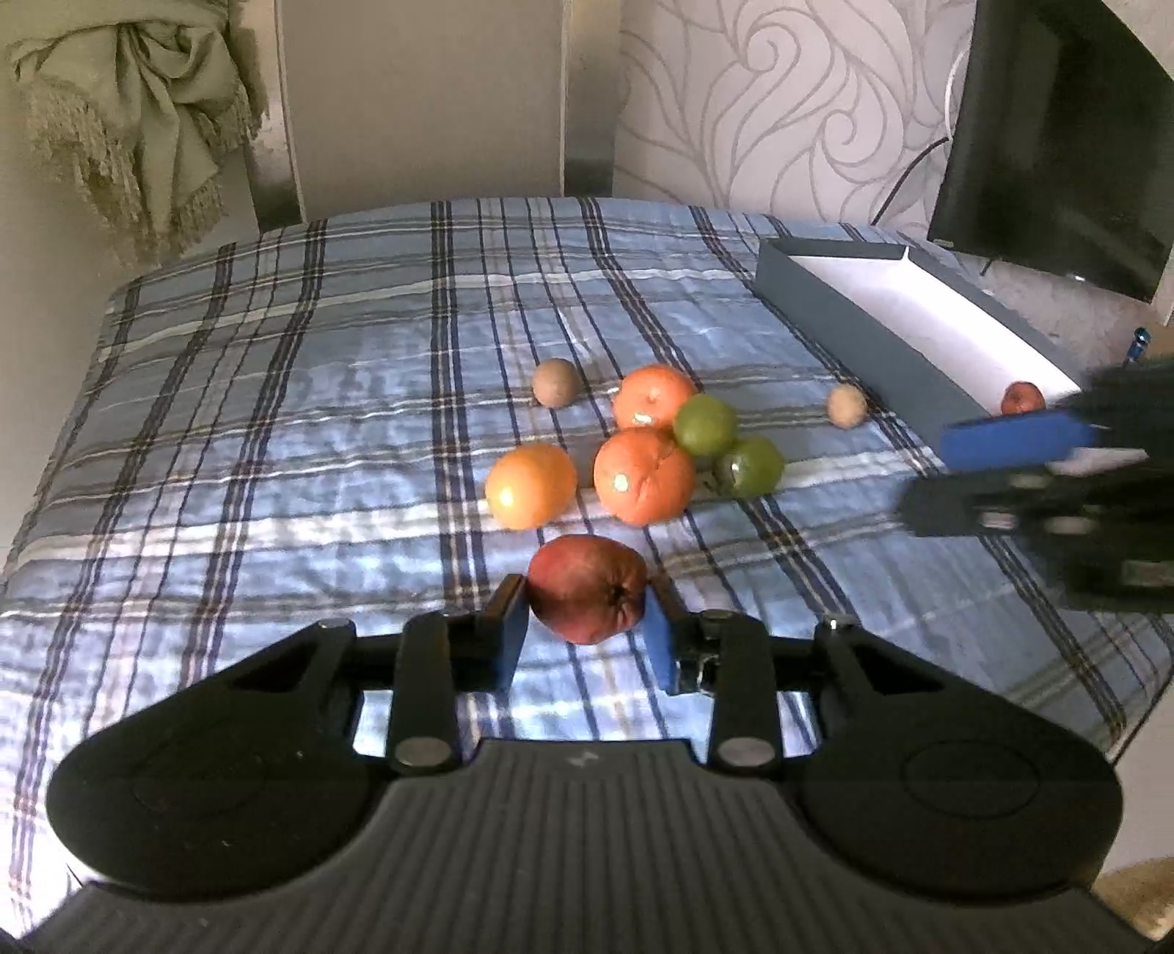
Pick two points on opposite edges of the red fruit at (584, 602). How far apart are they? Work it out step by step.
True span ≈ 2.9 cm
Opposite edges: (580, 644), (591, 535)
Span in the image = √((591 - 580)² + (644 - 535)²) = 110 px
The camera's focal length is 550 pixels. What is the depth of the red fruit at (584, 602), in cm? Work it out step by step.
Distance = focal length · true span / span in the image = 550 · 2.9 / 110 = 14.5 cm
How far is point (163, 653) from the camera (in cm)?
15.6
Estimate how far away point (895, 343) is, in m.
0.264
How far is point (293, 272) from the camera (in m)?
0.376
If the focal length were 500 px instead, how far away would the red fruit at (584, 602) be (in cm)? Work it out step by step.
Distance = focal length · true span / span in the image = 500 · 2.9 / 110 = 13.2 cm
